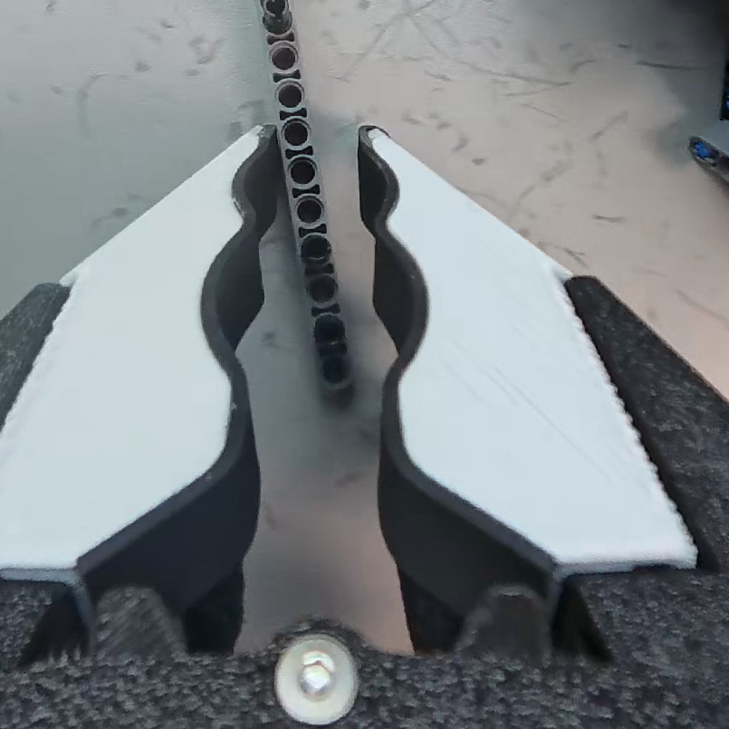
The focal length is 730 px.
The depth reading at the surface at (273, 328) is 15.1 centimetres.
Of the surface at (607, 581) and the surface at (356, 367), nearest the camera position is the surface at (607, 581).
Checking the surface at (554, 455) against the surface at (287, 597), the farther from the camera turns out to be the surface at (287, 597).
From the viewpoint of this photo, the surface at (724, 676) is 6.4 centimetres away.
